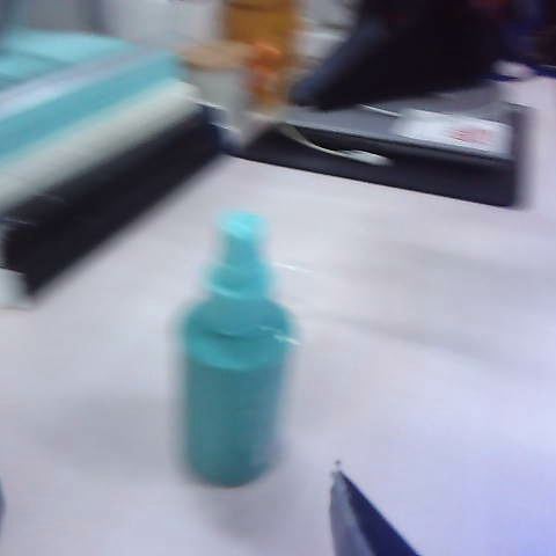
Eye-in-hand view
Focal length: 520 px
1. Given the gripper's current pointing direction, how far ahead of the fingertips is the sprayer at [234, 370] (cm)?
Still 8 centimetres.
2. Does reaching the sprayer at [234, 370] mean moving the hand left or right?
Looks like right.
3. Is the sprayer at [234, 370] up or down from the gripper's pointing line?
The gripper should go down.
